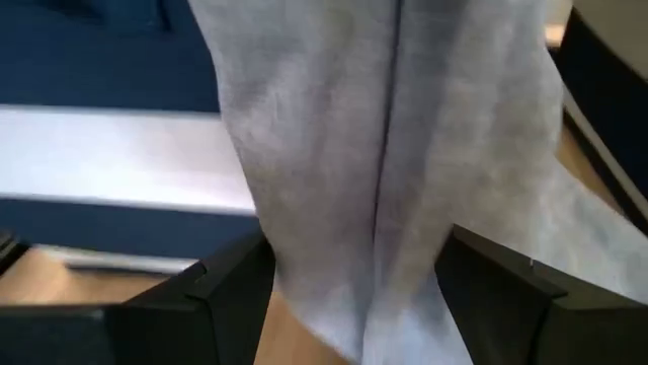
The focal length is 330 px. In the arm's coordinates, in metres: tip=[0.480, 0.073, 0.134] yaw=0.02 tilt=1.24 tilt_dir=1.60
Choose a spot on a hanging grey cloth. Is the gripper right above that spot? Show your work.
Hanging grey cloth: pixel (385, 152)
Spot straight below the gripper: (355, 239)
Error right in the picture ≈ 0.010 m
Error up in the picture ≈ 0.012 m
Picture right, in the arm's axes = (cos(yaw), sin(yaw)) = (cos(0.02), sin(0.02)) = (1.000, 0.020)
Picture up, in the arm's axes = (-sin(yaw), cos(yaw)) = (-0.020, 1.000)
Move = error right × picture right + error up × picture up = 0.010 × (1.000, 0.020) + 0.012 × (-0.020, 1.000) = (0.010, 0.012) m
New position = tip + move = (0.480, 0.073) + (0.010, 0.012) = (0.490, 0.085) m
Distance to move = √(0.010² + 0.012²) = 0.016 m
Lined up (within 0.02 m)? 0.016 < 0.02, so yes
